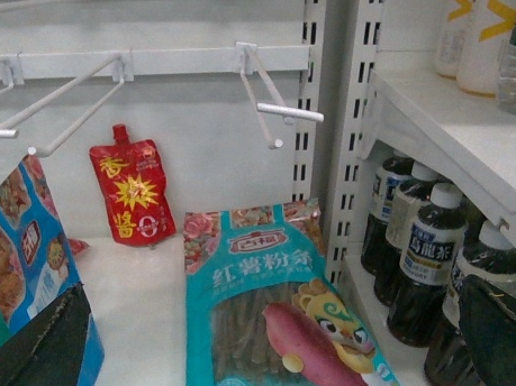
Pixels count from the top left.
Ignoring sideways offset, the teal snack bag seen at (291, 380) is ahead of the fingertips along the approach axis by 0.194 m.
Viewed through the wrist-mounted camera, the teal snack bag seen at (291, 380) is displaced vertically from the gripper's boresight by 0.275 m down.
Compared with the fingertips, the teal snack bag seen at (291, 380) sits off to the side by 0.049 m to the right.
